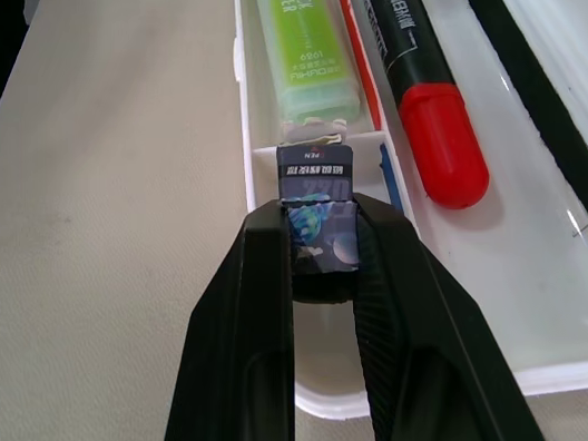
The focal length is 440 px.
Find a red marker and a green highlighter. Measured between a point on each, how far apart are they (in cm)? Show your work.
Red marker: pixel (430, 104), depth ≈ 12.6 cm
Green highlighter: pixel (312, 70), depth ≈ 12.8 cm
Difference across the image ≈ 3.5 cm
Depth difference = 12.8 - 12.6 = 0.2 cm
Total distance = √(difference across the image² + depth difference²) = √(3.5² + 0.2²) = 3.5 cm
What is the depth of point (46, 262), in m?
0.134
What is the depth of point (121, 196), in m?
0.143
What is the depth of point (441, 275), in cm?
6.8
